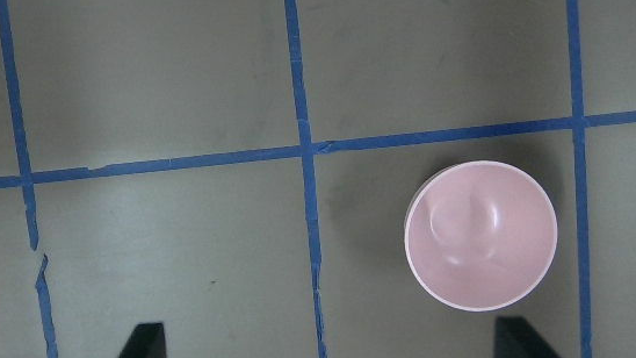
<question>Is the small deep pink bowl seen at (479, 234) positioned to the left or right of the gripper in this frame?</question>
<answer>right</answer>
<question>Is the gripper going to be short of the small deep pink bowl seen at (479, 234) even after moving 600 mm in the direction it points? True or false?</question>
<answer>False.</answer>
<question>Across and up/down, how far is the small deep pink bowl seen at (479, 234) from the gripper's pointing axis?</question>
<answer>155 mm to the right, 59 mm down.</answer>
